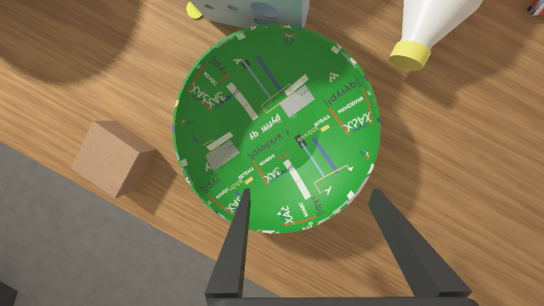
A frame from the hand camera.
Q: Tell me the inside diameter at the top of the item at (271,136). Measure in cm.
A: ~18.8 cm.
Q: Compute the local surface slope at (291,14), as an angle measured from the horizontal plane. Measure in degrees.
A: ~90 degrees.
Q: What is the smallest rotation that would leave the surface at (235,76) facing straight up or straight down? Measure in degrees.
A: ~39 degrees.
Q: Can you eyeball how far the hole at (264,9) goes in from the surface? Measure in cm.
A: ~0.6 cm.
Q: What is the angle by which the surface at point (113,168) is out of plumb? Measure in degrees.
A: ~90 degrees.
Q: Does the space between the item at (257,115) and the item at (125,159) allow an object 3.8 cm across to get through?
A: Yes.
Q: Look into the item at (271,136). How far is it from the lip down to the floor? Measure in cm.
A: ~4.9 cm.
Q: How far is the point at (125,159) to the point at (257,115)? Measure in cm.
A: ~15.6 cm.
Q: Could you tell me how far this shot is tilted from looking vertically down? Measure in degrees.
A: ~11 degrees.
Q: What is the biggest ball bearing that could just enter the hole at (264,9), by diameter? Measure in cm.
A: ~2.4 cm.
